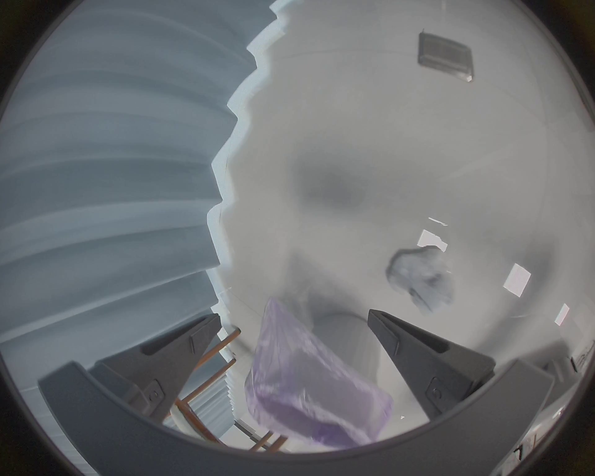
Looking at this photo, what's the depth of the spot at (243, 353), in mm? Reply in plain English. Somewhere near 703 millimeters.
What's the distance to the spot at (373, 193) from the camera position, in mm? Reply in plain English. Estimated at 270 millimeters.
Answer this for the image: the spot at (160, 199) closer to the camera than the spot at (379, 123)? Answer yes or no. no
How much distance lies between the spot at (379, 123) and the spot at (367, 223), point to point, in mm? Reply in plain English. I'd say 189 millimeters.
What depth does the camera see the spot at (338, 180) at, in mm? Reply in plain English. It's roughly 298 millimeters from the lens.
